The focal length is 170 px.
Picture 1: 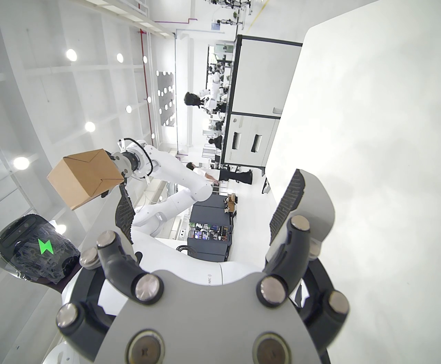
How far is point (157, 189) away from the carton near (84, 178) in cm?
615.3
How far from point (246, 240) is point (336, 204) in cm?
332.1
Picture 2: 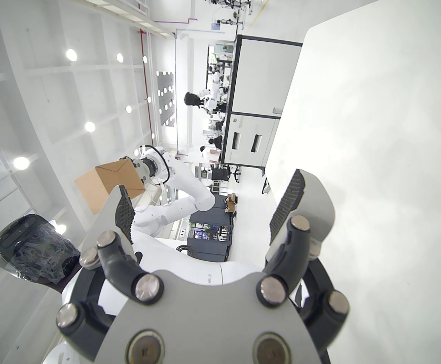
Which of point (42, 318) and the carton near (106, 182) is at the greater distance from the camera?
point (42, 318)
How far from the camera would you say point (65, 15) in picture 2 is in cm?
263.6
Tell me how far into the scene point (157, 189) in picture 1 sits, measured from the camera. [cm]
613.8
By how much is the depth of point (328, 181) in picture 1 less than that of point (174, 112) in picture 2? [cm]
568.6
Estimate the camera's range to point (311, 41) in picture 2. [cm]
49.9
